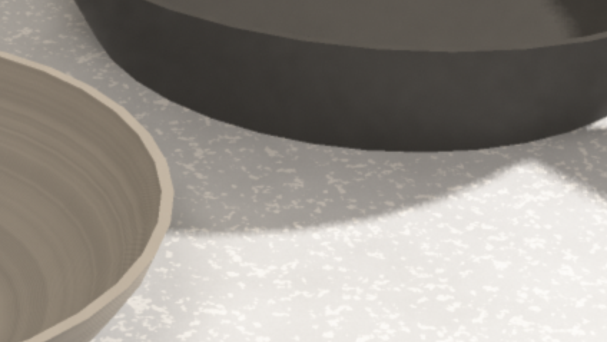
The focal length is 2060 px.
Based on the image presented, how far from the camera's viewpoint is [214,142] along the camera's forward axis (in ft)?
2.020

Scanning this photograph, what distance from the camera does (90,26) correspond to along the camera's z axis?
659 millimetres

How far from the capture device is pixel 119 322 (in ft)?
1.729

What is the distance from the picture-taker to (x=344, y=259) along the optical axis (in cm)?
56.2

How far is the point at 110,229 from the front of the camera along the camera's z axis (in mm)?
523

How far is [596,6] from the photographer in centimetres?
71.1
